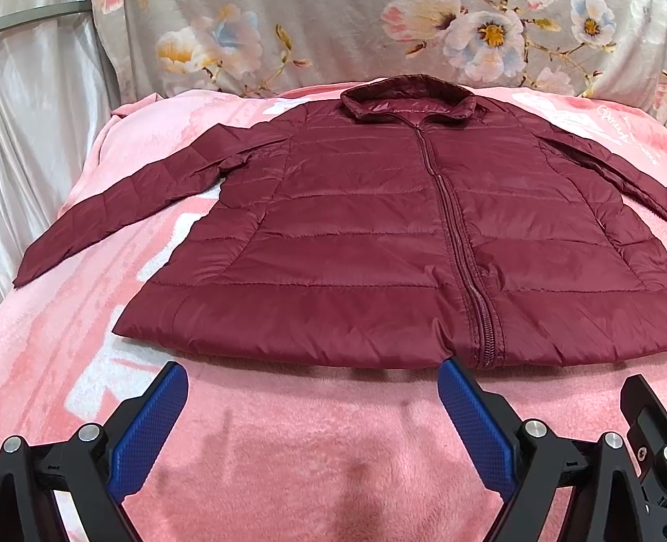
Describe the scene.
A quilted jacket with a front zipper lies spread out on a soft pink and white blanket. Behind it is floral fabric, with a pale, shiny curtain-like cloth on the left. Black gripper parts with blue textured pads reach in from the bottom of the view.

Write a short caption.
Robot grippers poised before a zipped puffer jacket laid out on a blanket.

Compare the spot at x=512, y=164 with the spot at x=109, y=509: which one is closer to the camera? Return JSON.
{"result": "spot at x=109, y=509"}

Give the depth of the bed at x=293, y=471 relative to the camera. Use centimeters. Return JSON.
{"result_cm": 14.2}

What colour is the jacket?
The jacket is dark red, like burgundy or maroon.

